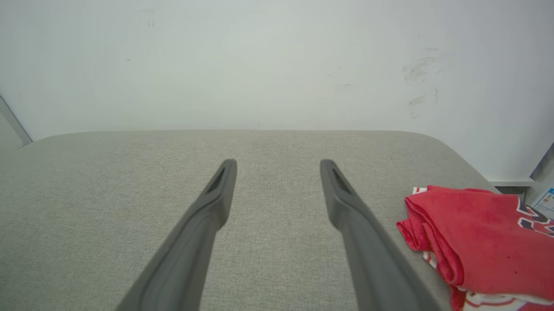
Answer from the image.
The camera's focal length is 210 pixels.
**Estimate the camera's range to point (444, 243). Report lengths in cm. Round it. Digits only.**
21

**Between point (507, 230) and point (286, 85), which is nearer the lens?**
point (507, 230)

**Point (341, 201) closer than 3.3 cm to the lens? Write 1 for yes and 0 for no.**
0

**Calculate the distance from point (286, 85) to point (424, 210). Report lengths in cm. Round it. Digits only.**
50

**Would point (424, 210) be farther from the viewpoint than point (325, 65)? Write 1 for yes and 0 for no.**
0

